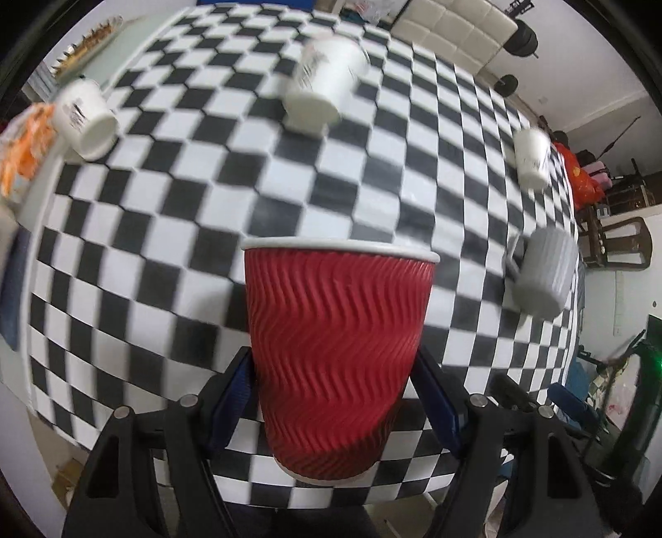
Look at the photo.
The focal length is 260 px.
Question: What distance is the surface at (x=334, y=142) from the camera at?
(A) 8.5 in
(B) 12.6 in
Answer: A

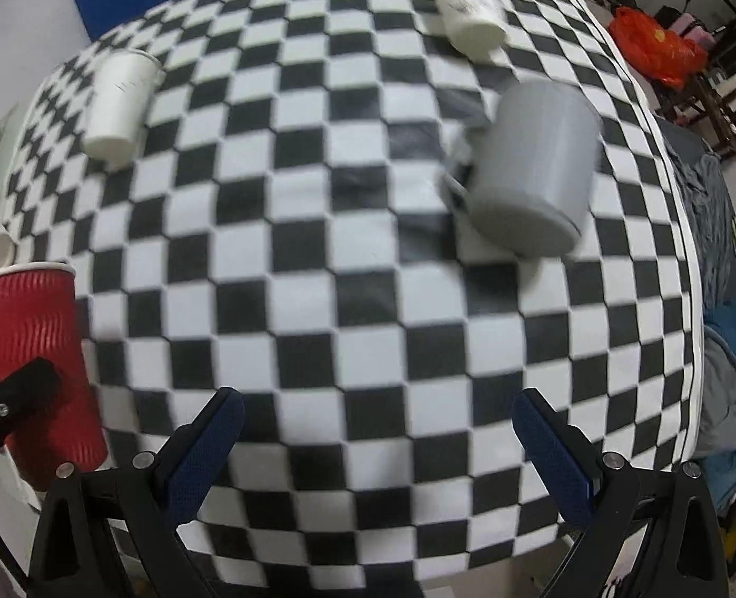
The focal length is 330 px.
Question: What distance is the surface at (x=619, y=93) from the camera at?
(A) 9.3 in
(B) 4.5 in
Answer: A

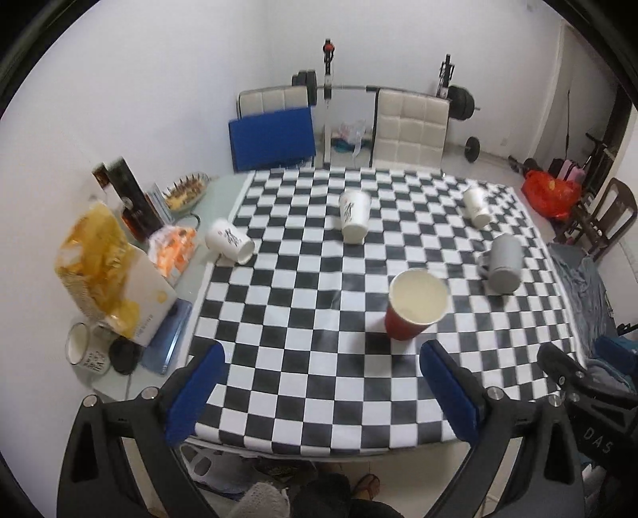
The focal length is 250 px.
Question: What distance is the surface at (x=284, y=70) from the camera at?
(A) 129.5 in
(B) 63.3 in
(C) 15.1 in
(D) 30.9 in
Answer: B

